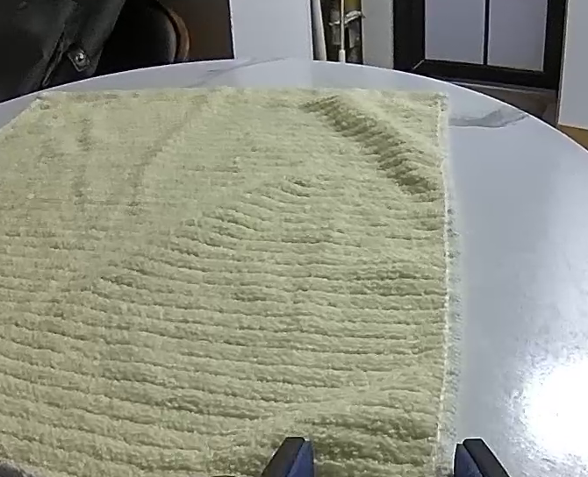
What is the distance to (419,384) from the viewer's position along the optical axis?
192mm

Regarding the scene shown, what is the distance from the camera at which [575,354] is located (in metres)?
0.198

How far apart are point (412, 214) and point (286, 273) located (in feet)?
0.221

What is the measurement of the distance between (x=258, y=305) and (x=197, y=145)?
0.553ft

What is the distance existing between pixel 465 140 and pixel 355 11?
7.781 ft

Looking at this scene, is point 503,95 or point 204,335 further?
point 503,95

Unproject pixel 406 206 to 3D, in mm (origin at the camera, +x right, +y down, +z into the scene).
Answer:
(50, -15, 289)

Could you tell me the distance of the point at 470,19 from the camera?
2466 mm

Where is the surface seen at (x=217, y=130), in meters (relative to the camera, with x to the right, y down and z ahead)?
(-0.048, -0.066, 0.394)

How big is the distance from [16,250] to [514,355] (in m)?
0.226

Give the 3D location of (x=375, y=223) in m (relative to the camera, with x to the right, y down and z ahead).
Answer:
(0.035, -0.007, 0.278)

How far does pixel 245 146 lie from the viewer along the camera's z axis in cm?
36.6

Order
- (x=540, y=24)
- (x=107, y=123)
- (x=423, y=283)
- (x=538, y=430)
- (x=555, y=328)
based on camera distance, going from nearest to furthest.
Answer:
(x=538, y=430)
(x=555, y=328)
(x=423, y=283)
(x=107, y=123)
(x=540, y=24)

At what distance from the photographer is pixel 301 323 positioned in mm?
222

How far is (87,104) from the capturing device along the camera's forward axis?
480mm

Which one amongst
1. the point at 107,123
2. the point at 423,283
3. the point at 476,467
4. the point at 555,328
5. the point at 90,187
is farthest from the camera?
the point at 107,123

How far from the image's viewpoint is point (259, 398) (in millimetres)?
194

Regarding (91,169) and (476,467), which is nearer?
(476,467)

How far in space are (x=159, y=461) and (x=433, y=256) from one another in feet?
0.439

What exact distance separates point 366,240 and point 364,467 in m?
0.117

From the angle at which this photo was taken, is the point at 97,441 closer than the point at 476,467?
No

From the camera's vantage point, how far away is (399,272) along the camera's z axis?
24.3 cm

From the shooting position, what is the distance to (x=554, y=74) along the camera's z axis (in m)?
2.364
